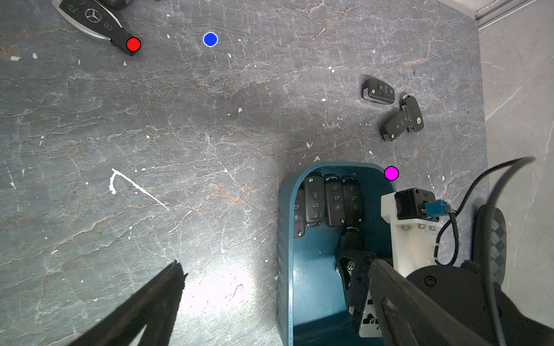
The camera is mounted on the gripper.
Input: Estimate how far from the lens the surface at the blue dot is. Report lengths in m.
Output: 0.251 meters or so.
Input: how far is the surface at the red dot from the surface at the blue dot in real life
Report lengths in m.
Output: Around 0.086 meters, point to point.
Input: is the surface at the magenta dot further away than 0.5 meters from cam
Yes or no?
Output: No
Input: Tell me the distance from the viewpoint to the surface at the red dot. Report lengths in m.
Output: Looks like 0.209 meters.
